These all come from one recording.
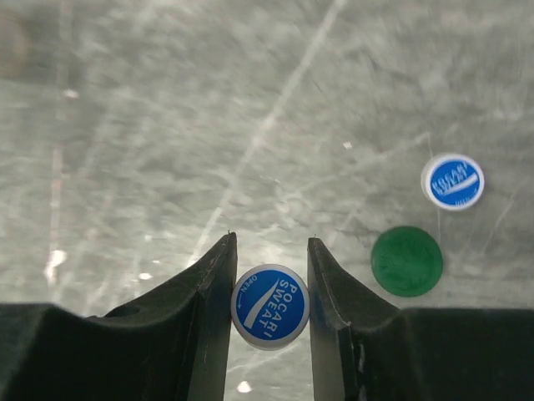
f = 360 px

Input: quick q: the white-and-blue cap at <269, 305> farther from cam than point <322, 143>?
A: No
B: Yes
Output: A
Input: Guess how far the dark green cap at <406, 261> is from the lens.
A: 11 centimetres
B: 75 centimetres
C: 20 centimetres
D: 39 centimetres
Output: C
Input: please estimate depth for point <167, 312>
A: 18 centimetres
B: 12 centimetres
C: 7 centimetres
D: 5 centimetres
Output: C
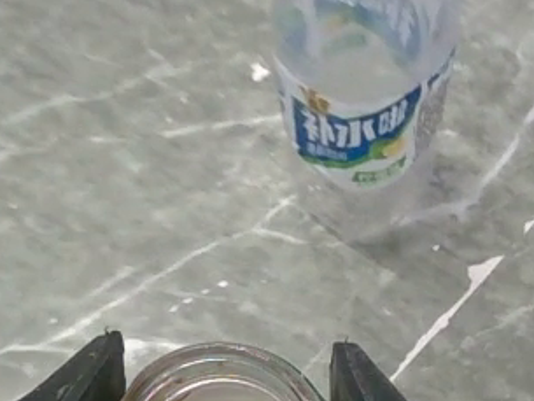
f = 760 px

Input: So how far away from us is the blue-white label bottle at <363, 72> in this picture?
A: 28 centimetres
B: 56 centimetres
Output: A
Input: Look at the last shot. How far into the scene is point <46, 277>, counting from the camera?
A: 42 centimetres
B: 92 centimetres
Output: A
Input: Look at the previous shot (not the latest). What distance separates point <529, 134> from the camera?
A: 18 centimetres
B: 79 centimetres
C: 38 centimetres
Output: A
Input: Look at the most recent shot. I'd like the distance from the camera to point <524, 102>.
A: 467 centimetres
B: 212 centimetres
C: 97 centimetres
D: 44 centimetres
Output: D
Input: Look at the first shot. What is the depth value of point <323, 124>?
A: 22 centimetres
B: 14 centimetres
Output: A
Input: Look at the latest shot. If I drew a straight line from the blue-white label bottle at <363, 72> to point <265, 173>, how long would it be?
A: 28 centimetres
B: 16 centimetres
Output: B
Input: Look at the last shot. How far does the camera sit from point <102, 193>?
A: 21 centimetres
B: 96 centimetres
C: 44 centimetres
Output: C
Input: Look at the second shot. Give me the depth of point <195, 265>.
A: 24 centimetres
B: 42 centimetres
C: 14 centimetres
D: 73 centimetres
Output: B
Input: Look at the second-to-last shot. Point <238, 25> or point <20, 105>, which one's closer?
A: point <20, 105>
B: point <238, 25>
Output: B
